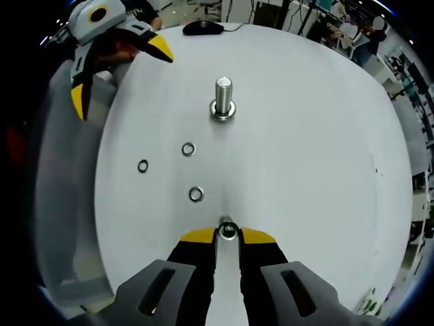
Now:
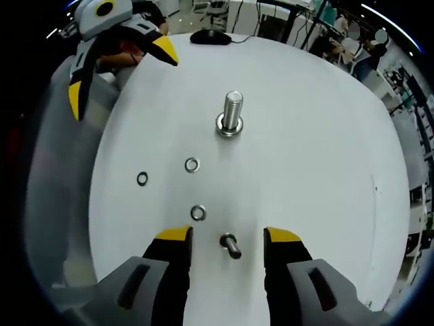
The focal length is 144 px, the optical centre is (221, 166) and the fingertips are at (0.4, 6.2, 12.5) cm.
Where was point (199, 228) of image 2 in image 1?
[197, 210]
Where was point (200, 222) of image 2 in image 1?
[198, 203]
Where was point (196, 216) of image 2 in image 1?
[194, 197]
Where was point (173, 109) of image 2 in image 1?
[170, 98]
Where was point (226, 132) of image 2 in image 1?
[219, 116]
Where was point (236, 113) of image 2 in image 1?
[227, 98]
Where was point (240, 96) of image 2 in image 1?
[229, 82]
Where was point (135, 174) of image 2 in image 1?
[136, 162]
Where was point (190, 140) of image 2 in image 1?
[186, 126]
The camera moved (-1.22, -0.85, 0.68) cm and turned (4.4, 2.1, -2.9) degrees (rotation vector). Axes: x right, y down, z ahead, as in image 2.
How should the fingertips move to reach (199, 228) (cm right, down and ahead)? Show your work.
Same point in image 1: (197, 210)
Lens distortion: too large to triangulate
Depth ≈ 15.7 cm
Right of the camera ≈ -2.7 cm
Down from the camera ≈ 7.3 cm
Offset = (right, down, depth) − fingertips = (-2.7, 7.3, 15.7) − (0.4, 6.2, 12.5) = (-3.1, 1.1, 3.2) cm
Between the fingers? no
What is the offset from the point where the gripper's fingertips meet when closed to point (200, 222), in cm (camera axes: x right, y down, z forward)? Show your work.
Same point in image 1: (198, 203)
Lens distortion: small
Without the rotation = (198, 203) rotated by (-4.4, -2.1, 2.9) degrees = (190, 214)
Disparity in x = 190 − 200 = -10 px
Pixels from centre = 190 − 221 = -31 px
Depth = (focal length × move right − pixels from centre × move ahead) ÷ disparity = (144 × (-1.22) − (-31) × 0.68) ÷ (-10) = (-175.68 − (-21.08)) ÷ (-10) = -154.6 ÷ (-10) = 15.5 cm
Right of the camera ≈ -2.4 cm
Down from the camera ≈ 6.4 cm
Offset = (right, down, depth) − fingertips = (-2.4, 6.4, 15.5) − (0.4, 6.2, 12.5) = (-2.8, 0.2, 3.0) cm
Between the fingers? no
